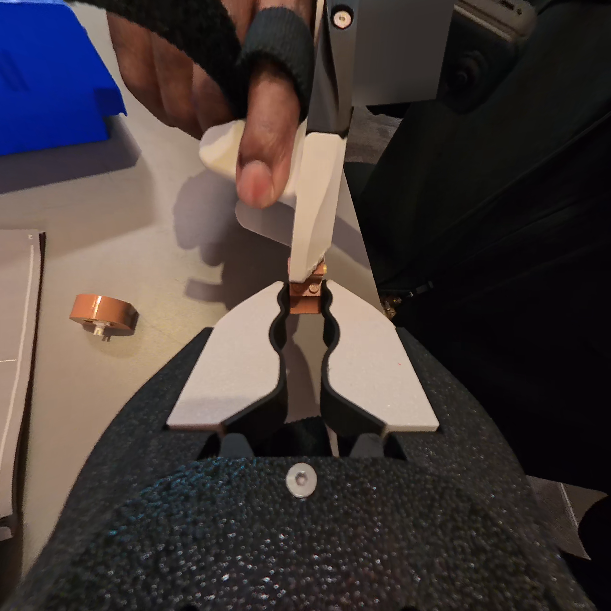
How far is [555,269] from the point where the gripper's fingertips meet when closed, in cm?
18.5

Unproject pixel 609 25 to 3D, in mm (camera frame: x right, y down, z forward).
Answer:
(195, -179, 164)

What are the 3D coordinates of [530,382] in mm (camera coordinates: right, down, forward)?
(187, 64, 213)

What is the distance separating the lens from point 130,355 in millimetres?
193

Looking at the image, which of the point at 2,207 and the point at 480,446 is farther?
the point at 2,207

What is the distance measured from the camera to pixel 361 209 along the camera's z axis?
0.370m

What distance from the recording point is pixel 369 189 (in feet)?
1.154

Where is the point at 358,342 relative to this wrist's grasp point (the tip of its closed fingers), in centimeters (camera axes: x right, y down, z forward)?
(1.9, 2.3, -5.6)

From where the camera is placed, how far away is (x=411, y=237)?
0.291 metres

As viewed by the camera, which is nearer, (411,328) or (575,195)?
(575,195)

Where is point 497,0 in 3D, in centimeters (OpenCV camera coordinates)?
(8.9, -14.1, 11.9)

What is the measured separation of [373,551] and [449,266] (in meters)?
0.261

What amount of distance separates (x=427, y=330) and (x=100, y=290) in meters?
0.308

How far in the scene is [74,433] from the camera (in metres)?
0.170

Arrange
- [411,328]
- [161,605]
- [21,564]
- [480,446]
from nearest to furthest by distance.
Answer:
1. [161,605]
2. [480,446]
3. [21,564]
4. [411,328]

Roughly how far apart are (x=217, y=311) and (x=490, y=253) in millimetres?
239

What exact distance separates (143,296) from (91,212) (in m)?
0.083

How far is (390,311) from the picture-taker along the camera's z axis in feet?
1.046

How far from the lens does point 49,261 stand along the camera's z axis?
19.2 centimetres

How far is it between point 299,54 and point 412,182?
0.241 meters

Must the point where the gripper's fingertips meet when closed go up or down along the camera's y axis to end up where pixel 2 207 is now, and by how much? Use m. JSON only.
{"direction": "up", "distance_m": 0.062}

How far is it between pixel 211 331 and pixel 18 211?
0.734 ft

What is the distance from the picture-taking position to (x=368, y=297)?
286mm

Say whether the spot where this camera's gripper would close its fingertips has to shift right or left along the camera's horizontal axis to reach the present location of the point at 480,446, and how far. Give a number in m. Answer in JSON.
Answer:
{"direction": "right", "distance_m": 0.040}

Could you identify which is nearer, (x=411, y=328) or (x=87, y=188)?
(x=87, y=188)

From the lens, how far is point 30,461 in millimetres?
160

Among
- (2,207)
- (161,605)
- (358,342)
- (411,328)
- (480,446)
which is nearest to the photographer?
(161,605)
